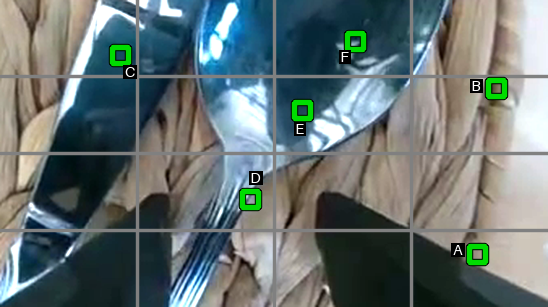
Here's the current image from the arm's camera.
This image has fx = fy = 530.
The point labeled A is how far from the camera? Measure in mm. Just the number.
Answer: 123
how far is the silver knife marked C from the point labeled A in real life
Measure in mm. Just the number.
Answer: 88
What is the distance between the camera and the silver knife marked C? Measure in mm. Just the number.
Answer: 98
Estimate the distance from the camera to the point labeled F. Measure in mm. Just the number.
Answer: 96
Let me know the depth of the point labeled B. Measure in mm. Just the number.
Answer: 114
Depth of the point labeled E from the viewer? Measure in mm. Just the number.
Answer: 100
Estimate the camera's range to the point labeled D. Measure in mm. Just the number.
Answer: 110
